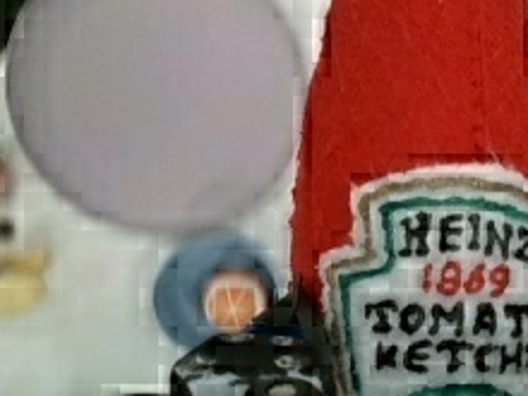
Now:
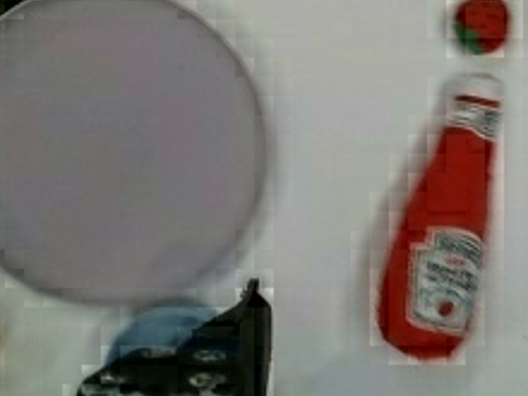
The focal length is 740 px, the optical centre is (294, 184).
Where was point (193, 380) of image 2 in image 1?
on the gripper
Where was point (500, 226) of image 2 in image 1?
hidden
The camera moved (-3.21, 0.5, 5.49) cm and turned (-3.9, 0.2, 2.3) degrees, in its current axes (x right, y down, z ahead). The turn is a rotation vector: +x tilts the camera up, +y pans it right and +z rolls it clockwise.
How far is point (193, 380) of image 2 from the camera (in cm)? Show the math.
In image 1: it moves with the camera, so can't triangulate
Depth ≈ 11.6 cm
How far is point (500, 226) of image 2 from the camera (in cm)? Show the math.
In image 1: hidden, so can't triangulate
Depth ≈ 53.3 cm
